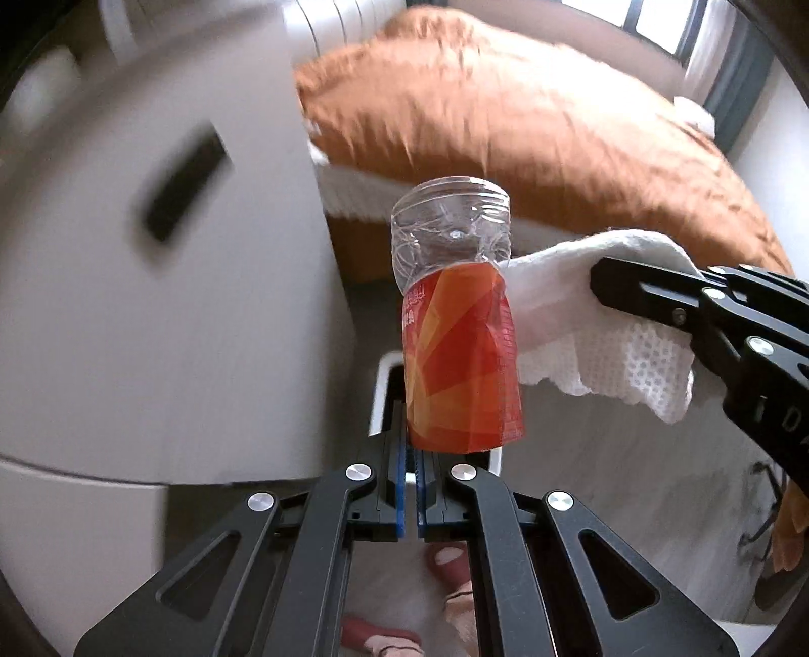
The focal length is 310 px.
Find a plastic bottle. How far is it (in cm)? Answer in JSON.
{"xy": [458, 324], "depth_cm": 8.7}
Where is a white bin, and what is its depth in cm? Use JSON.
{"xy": [385, 389], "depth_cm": 48.8}
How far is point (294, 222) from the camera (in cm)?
28.1
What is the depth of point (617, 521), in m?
0.632
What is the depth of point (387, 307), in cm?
87.8
